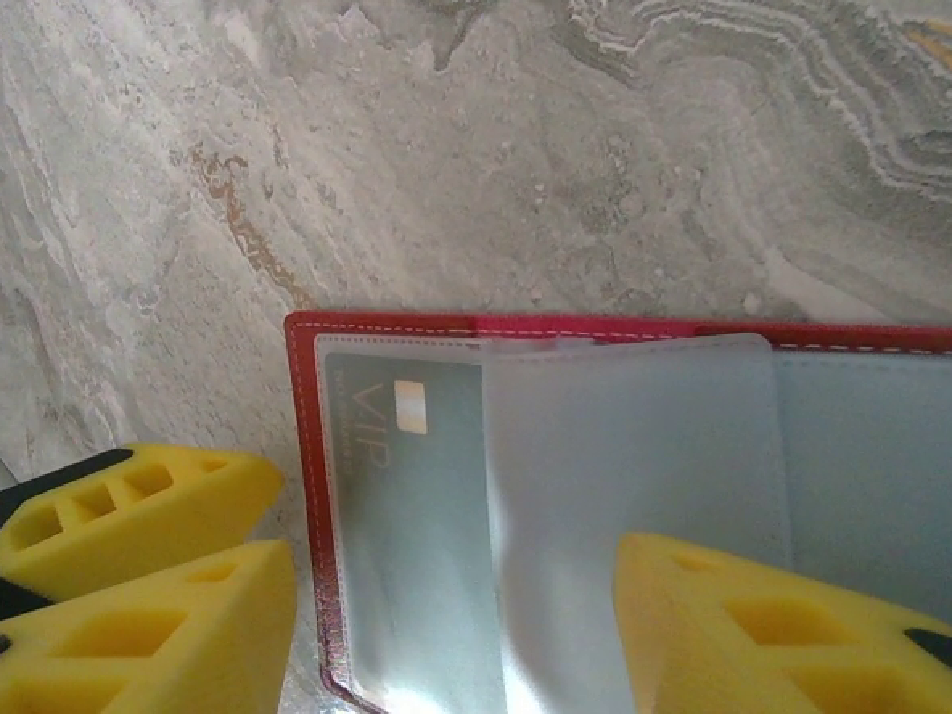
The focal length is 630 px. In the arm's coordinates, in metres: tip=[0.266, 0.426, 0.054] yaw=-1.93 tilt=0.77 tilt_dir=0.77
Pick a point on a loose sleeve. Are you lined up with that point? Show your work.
Loose sleeve: at (623, 441)
Going straight down, the gripper lands at: (571, 495)
Offset right in the picture ≈ 0.010 m
Offset up in the picture ≈ 0.012 m
Picture right, in the arm's axes = (cos(yaw), sin(yaw)) = (cos(-1.93), sin(-1.93)) = (-0.352, -0.936)
Picture up, in the arm's axes = (-sin(yaw), cos(yaw)) = (0.936, -0.352)
Move = offset right · picture right + offset up · picture up = 0.010 · (-0.352, -0.936) + 0.012 · (0.936, -0.352) = (0.008, -0.014) m
Target = tip + move = (0.266, 0.426) + (0.008, -0.014) = (0.274, 0.412) m
Length of the move = √(0.008² + (-0.014)²) = 0.016 m
Lined up (within 0.02 m)? 0.016 < 0.02, so yes
